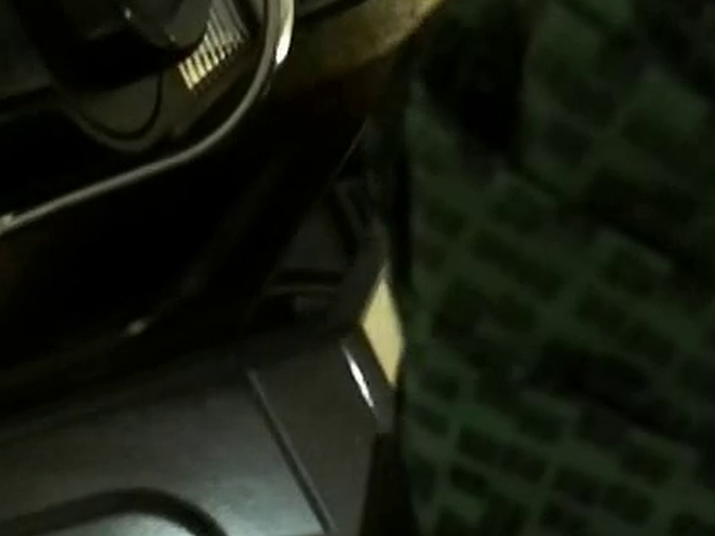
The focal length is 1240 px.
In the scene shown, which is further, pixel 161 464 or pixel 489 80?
pixel 161 464

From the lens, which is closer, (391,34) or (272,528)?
(272,528)

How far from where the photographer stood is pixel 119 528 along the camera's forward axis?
31.2 centimetres

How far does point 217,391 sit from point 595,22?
0.205 meters

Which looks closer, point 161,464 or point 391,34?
point 161,464

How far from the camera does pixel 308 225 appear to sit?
1.247 ft

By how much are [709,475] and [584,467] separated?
11 mm

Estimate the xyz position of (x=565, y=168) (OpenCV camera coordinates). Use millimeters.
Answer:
(17, -8, 104)

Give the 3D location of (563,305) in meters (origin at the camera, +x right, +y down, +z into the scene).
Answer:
(0.017, 0.003, 0.105)

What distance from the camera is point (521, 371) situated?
0.352 feet

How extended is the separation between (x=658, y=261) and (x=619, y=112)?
13mm

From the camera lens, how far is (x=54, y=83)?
350 mm

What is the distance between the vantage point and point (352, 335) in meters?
0.289

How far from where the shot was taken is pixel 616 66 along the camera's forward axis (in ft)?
0.333

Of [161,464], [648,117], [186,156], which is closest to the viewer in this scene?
[648,117]

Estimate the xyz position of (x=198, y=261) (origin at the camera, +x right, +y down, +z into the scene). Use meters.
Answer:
(-0.046, -0.002, 0.363)

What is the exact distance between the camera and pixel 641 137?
0.102 metres

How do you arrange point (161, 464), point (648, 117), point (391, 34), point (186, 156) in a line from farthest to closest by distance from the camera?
point (391, 34) → point (186, 156) → point (161, 464) → point (648, 117)

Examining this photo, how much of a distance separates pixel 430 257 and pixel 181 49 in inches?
10.91

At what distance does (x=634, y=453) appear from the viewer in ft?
0.349

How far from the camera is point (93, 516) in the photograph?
1.025 ft
